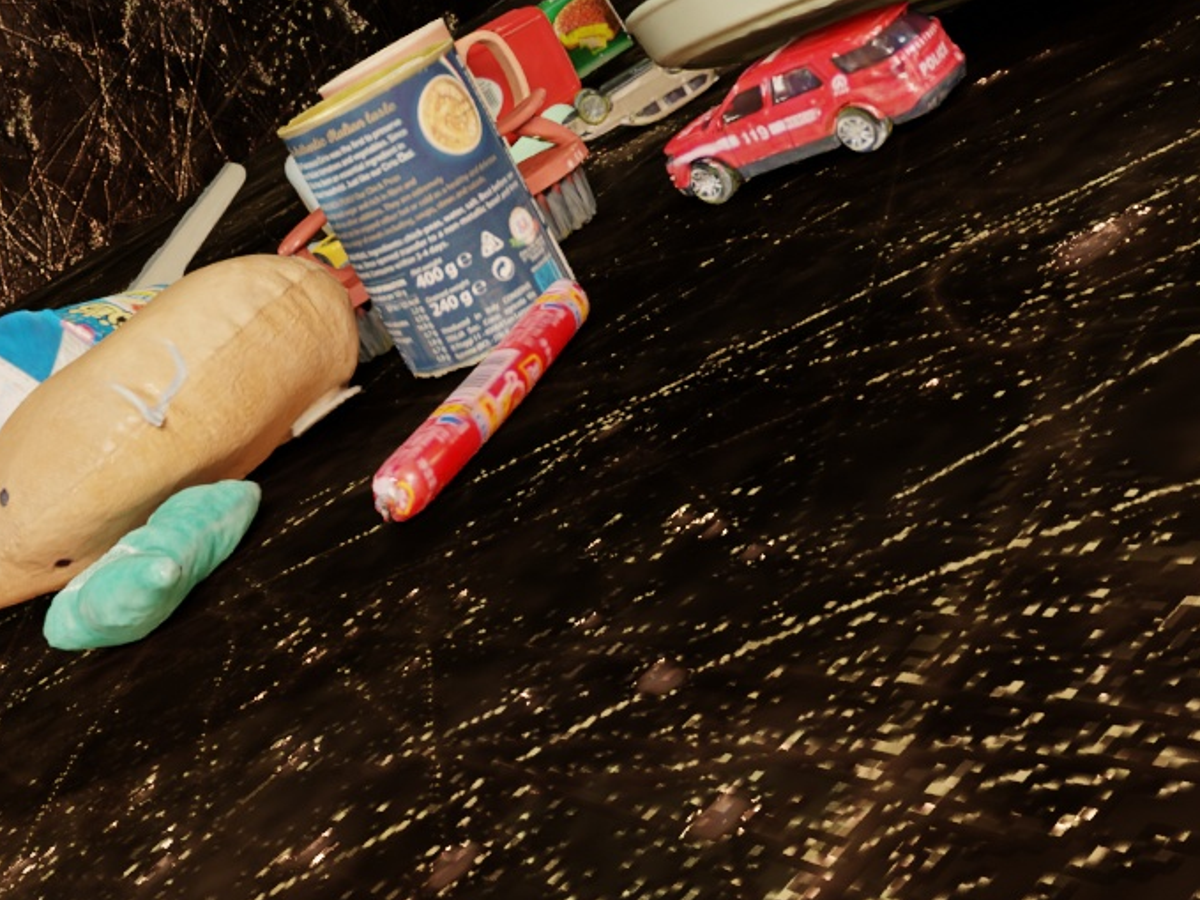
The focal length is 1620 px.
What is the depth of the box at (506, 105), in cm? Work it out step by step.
Edges: (345, 71), (592, 220)
True size parallel to the image plane ≈ 18.5 cm
Apparent size = sqrt((592 - 345)^2 + (220 - 71)^2) = 288 px
Depth = focal length * true size / apparent size = 1620 * 18.5 / 288 = 104.1 cm
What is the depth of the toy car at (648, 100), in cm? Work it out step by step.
Edges: (577, 134), (711, 69)
True size parallel to the image plane ≈ 8.2 cm
Apparent size = sqrt((711 - 577)^2 + (134 - 69)^2) = 149 px
Depth = focal length * true size / apparent size = 1620 * 8.2 / 149 = 89.2 cm
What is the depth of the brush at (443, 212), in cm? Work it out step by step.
Edges: (347, 88), (497, 342)
True size parallel to the image plane ≈ 13.3 cm
Apparent size = sqrt((497 - 347)^2 + (342 - 88)^2) = 295 px
Depth = focal length * true size / apparent size = 1620 * 13.3 / 295 = 73.0 cm
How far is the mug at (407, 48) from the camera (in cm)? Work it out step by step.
Edges: (323, 86), (536, 135)
True size parallel to the image plane ≈ 12.9 cm
Apparent size = sqrt((536 - 323)^2 + (135 - 86)^2) = 219 px
Depth = focal length * true size / apparent size = 1620 * 12.9 / 219 = 95.4 cm
